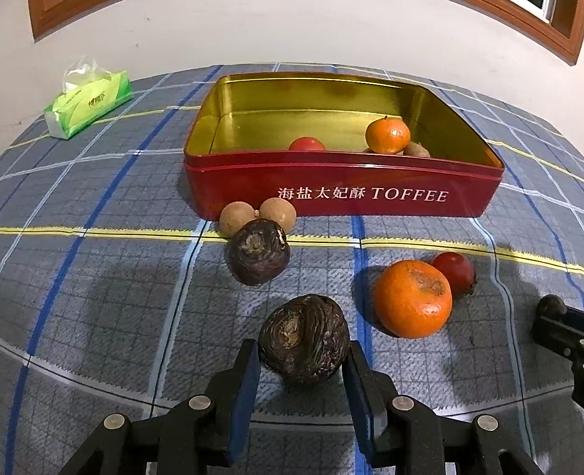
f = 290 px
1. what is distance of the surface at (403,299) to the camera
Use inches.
Estimated at 4.9 in.
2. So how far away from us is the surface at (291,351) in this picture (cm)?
The depth is 10.6 cm.
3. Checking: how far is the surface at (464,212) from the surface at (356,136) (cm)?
Looks like 13.7 cm.
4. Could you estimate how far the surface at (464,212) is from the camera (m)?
0.205 m.
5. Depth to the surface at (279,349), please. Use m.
Approximately 0.107 m.
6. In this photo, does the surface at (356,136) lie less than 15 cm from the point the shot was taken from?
No.
